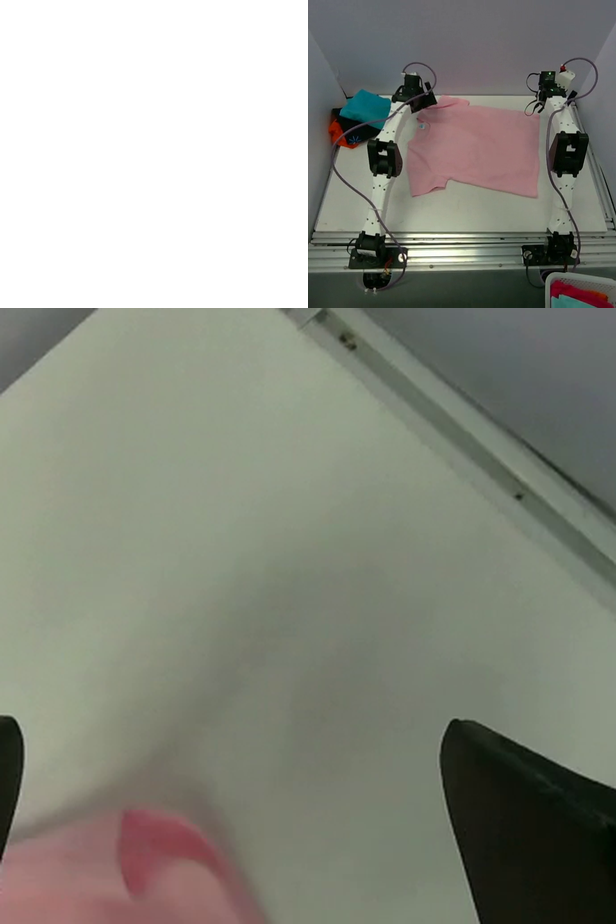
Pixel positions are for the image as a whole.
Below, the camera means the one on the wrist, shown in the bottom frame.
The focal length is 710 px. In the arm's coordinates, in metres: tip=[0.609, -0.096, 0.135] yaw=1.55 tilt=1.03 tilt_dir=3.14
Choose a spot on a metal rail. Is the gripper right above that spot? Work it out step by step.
Metal rail: pixel (522, 478)
Where the gripper would land: (233, 737)
Gap right in the picture ≈ 0.123 m
Gap up in the picture ≈ 0.110 m
Picture right, in the arm's axes = (cos(yaw), sin(yaw)) = (cos(1.55), sin(1.55)) = (0.021, 1.000)
Picture up, in the arm's axes = (-sin(yaw), cos(yaw)) = (-1.000, 0.021)
Move = gap right × picture right + gap up × picture up = 0.123 × (0.021, 1.000) + 0.110 × (-1.000, 0.021) = (-0.107, 0.125) m
Goal = tip + move = (0.609, -0.096) + (-0.107, 0.125) = (0.502, 0.029) m
Length of the move = √((-0.107)² + 0.125²) = 0.165 m
Lined up (within 0.02 m)? 0.165 ≥ 0.02, so no
